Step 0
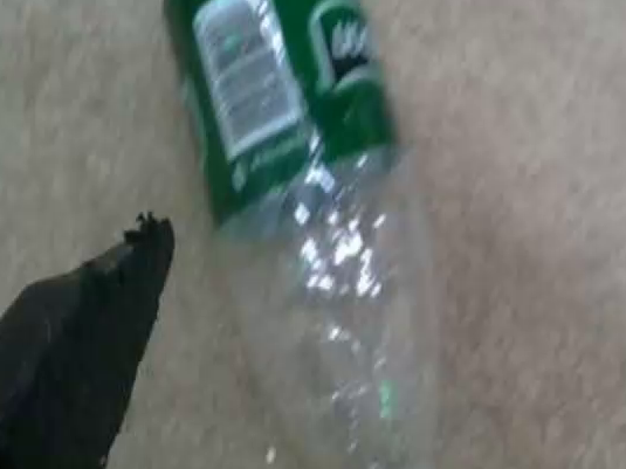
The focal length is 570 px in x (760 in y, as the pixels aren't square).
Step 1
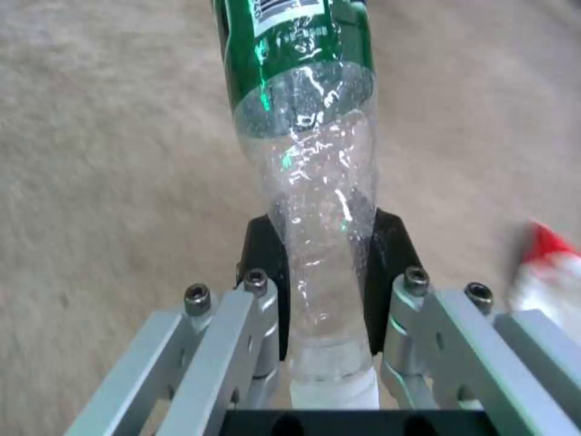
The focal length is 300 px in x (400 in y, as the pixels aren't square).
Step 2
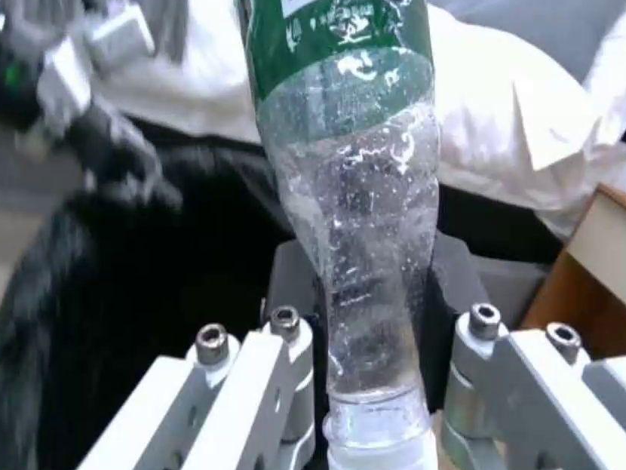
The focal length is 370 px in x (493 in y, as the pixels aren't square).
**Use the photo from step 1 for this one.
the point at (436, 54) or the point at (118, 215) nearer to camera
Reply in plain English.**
The point at (118, 215) is the nearer one.

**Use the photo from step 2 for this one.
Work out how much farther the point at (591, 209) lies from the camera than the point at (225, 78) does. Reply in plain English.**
The point at (591, 209) is farther by 0.313 metres.

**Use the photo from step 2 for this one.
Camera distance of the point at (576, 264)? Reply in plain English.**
It's about 1.038 metres away.

